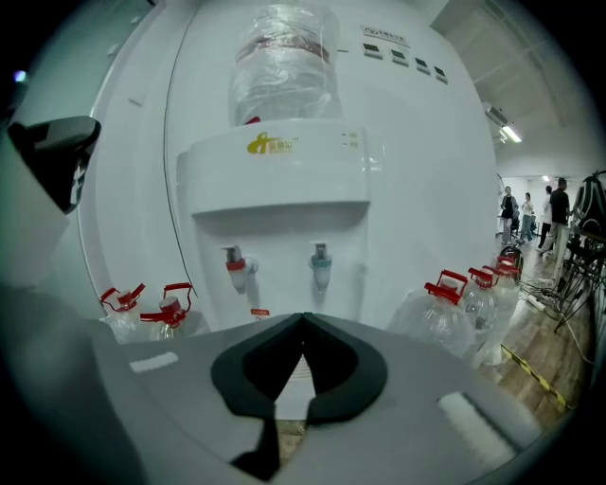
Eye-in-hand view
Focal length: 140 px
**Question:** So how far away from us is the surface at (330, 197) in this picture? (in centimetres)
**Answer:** 15.9 cm

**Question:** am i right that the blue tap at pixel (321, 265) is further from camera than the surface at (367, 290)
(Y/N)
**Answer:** N

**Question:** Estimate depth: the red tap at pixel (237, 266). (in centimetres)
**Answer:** 16.2 cm

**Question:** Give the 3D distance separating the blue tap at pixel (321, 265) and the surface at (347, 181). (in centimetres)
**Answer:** 10.3 cm

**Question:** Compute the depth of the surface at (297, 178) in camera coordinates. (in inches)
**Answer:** 6.1 in

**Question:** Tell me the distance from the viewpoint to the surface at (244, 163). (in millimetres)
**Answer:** 152 mm

